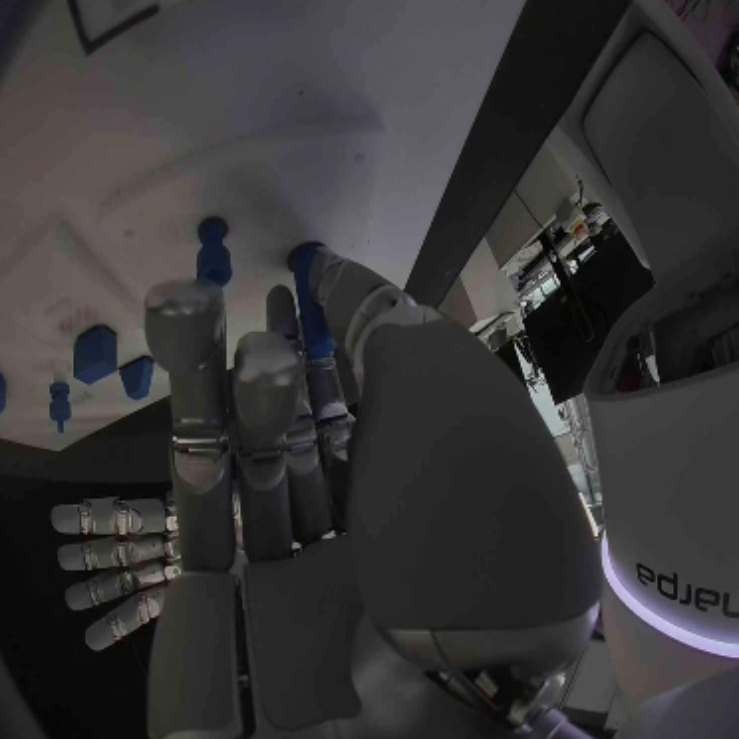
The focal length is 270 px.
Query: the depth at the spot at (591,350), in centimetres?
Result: It's about 88.3 centimetres away.
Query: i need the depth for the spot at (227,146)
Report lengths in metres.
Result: 0.071 metres.
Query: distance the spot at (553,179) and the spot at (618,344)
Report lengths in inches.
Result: 34.0 inches
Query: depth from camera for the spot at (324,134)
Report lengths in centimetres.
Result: Somewhere near 8.1 centimetres.
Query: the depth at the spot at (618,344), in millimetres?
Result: Roughly 177 millimetres from the viewpoint.
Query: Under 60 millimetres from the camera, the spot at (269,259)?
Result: No
